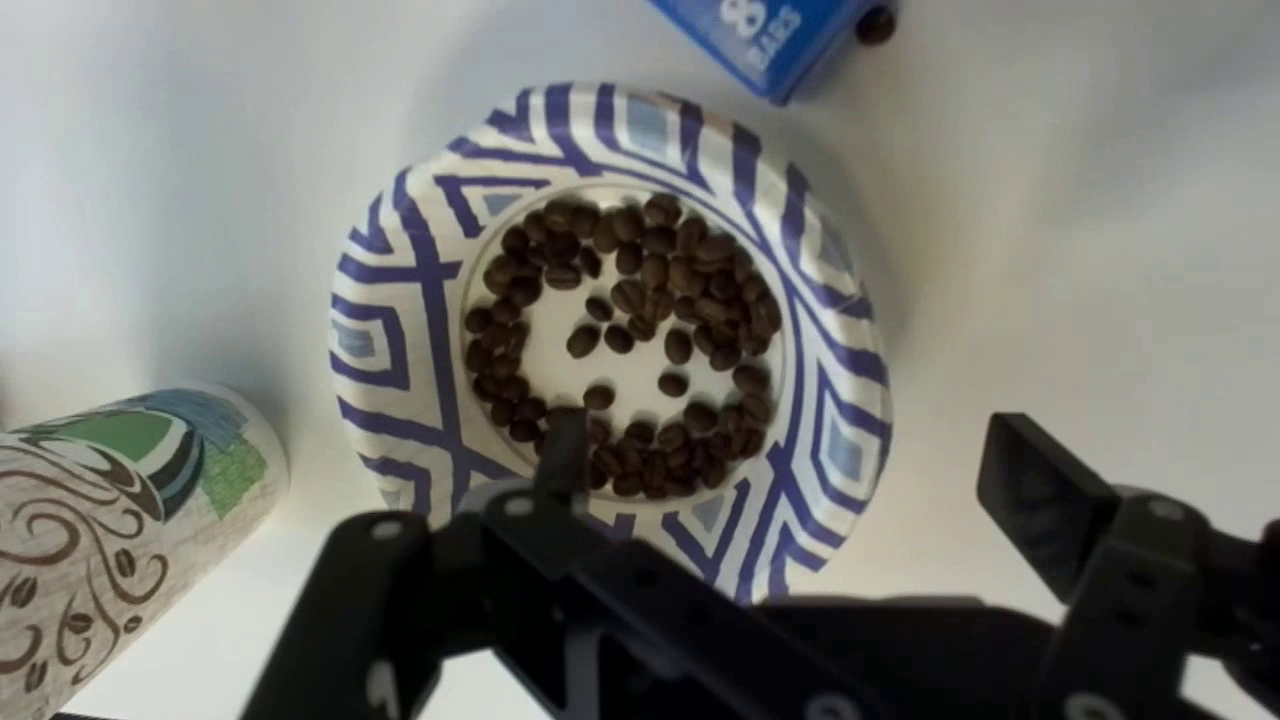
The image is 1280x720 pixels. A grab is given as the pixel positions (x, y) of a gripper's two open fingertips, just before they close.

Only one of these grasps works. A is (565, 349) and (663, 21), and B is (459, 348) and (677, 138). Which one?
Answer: A

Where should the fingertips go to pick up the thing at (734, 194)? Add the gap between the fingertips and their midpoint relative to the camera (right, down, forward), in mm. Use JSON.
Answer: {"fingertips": [[437, 136], [676, 366]], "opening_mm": 90, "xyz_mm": [-24, -30, 201]}

